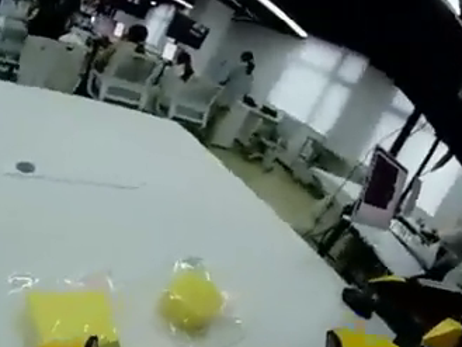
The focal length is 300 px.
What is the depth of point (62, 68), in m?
2.51
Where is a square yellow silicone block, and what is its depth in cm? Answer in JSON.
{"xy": [70, 319], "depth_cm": 25.0}
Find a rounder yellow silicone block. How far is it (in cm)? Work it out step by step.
Pixel: (193, 299)
Endpoints: (171, 283), (211, 323)
Size in pixels = sqrt((211 - 171)**2 + (323 - 283)**2) = 57 px
Physical size ~ 7.3 cm
Depth = focal length * physical size / size in pixels = 300 * 7.3 / 57 = 38.4 cm
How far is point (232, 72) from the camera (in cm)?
347.2
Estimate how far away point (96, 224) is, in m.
0.46
